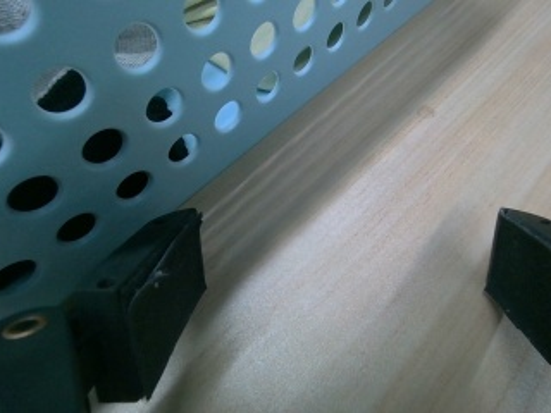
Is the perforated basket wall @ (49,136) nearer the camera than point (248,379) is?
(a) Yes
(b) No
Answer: a
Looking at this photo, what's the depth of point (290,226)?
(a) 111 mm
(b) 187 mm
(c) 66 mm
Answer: a
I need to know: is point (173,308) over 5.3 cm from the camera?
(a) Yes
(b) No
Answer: a
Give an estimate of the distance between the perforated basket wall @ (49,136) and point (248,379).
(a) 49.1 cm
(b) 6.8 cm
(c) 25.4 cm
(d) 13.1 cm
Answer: b
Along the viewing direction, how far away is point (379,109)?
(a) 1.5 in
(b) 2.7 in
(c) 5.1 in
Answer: c
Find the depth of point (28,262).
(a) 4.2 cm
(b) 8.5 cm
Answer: b
